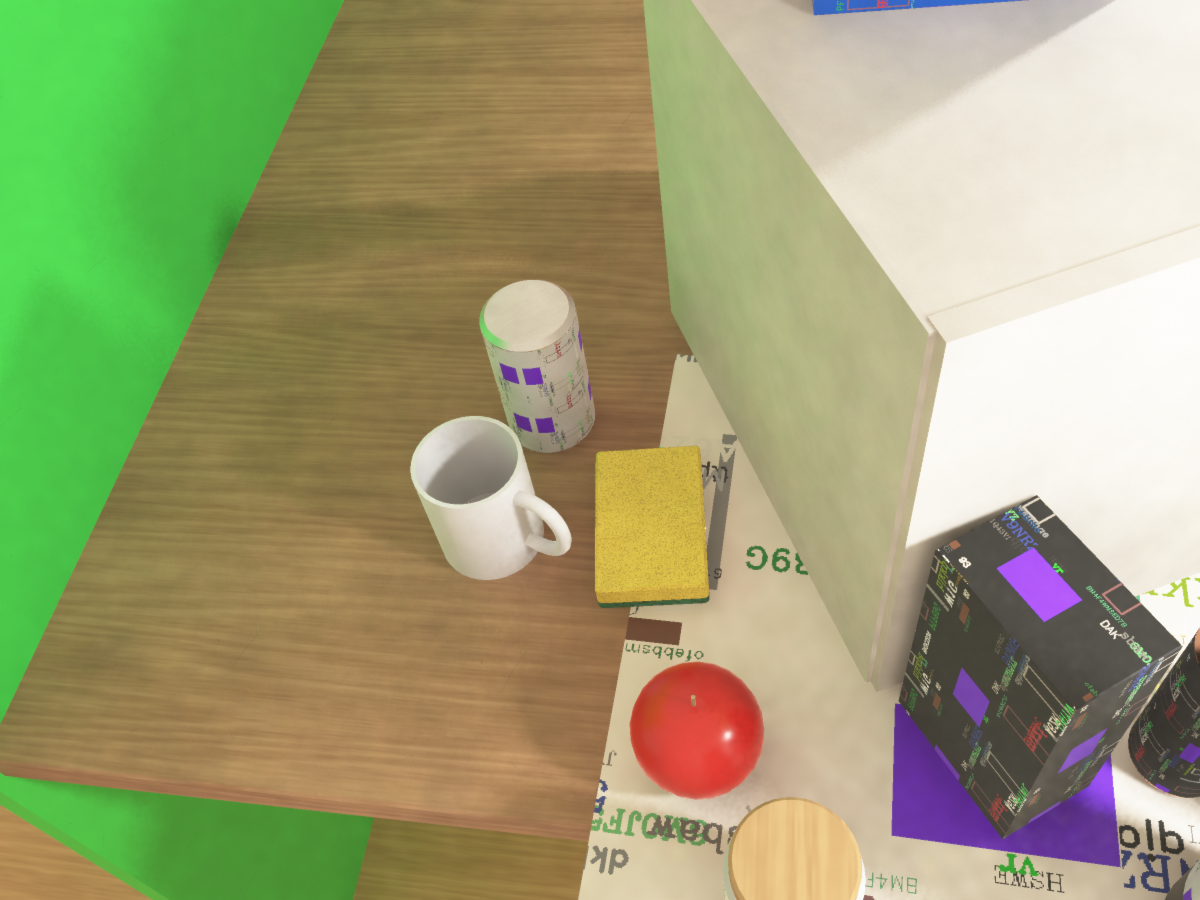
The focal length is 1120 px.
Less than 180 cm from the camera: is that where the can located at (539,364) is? Yes.
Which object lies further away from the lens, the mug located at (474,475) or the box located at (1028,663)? mug
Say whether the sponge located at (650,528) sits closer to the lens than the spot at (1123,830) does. No.
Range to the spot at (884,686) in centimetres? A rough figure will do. 69
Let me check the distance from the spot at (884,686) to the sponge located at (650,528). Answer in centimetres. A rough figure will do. 18
